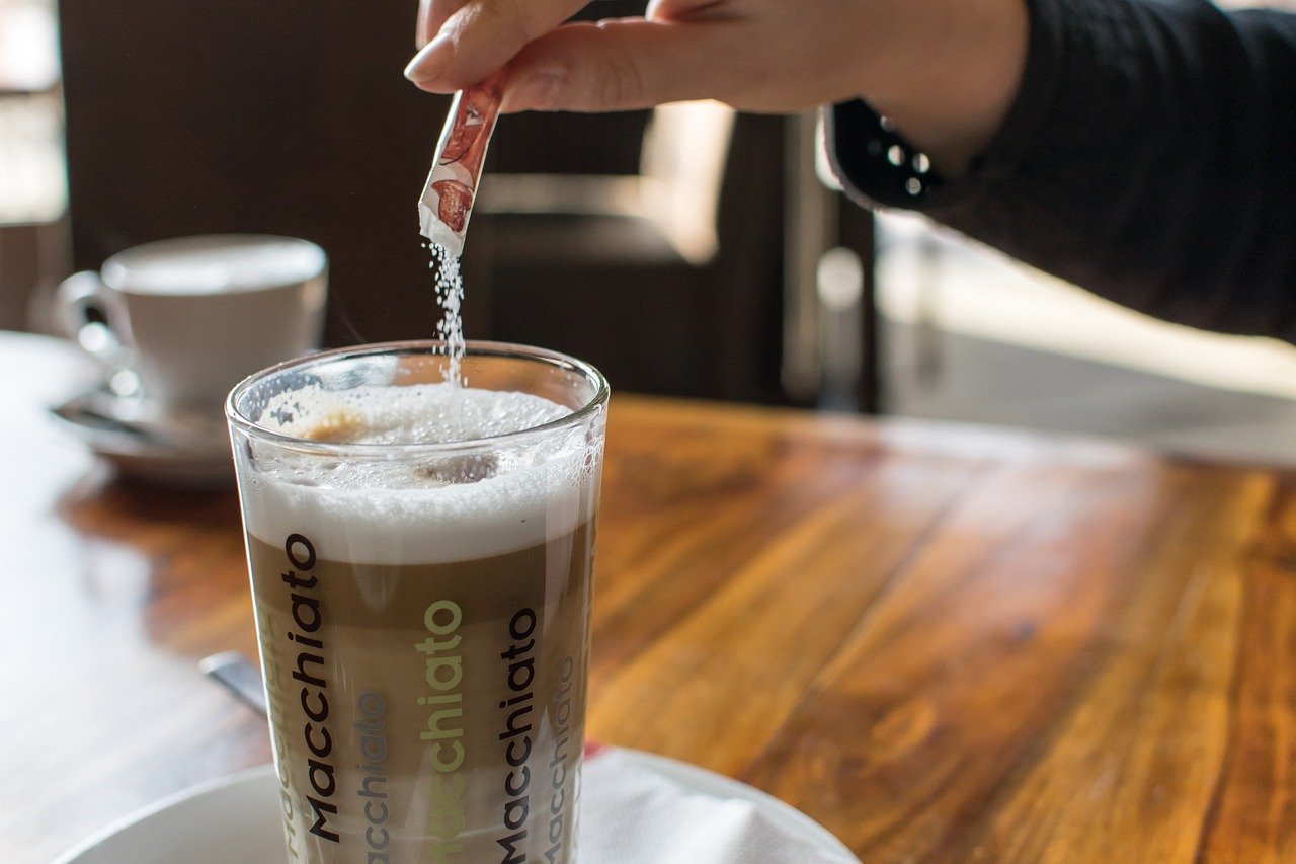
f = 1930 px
Depth of the glass rim at pixel <419, 447> from the viewer in cm? A rough figure will do. Return JSON.
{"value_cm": 38}

the depth at the spot at <689, 546> in cm? A rough figure will do. Return JSON.
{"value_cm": 64}

What's the z-distance of the spot at <852, 619> from the camera in cm? A rough figure will do. Return JSON.
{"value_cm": 58}

how far away is the white napkin at pixel <680, 820> from the camera in this shot
(Unit: cm) A rough figure will do. Return JSON.
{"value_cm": 45}

If I'm looking through this camera, how far away is the sugar packet at pixel <459, 164> in cm? A rough figure will do. Return JSON.
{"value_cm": 42}

Distance of the white ceramic cup at pixel <197, 313> from the lens in cm? A rough figure will do. Return JSON.
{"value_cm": 71}

Guess how far the white saucer at pixel <262, 840> is from the lens. (Unit: cm) A rough figure will do. Return JSON.
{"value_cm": 45}

